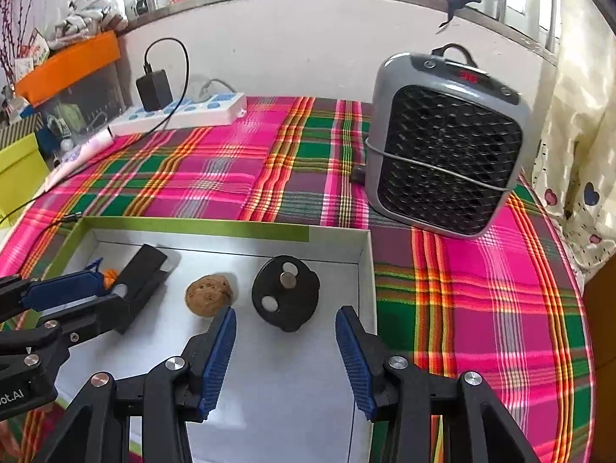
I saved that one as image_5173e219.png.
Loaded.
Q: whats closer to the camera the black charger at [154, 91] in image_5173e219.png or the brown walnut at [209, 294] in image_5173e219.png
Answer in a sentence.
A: That's the brown walnut.
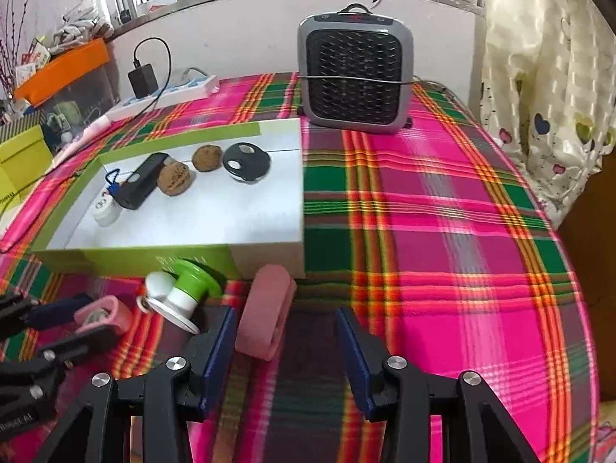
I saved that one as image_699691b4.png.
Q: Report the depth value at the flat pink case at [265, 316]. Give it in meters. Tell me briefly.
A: Depth: 0.12 metres.
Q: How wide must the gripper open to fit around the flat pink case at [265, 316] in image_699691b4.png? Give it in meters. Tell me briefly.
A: The flat pink case at [265, 316] in image_699691b4.png: about 0.02 metres.
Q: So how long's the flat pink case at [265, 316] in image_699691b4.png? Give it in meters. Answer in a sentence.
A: I'd put the flat pink case at [265, 316] in image_699691b4.png at 0.05 metres.
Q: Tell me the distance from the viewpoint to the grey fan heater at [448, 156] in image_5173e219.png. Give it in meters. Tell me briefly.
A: Looks like 0.14 metres.
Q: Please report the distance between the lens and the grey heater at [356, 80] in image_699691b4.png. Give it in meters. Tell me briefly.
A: Approximately 0.21 metres.
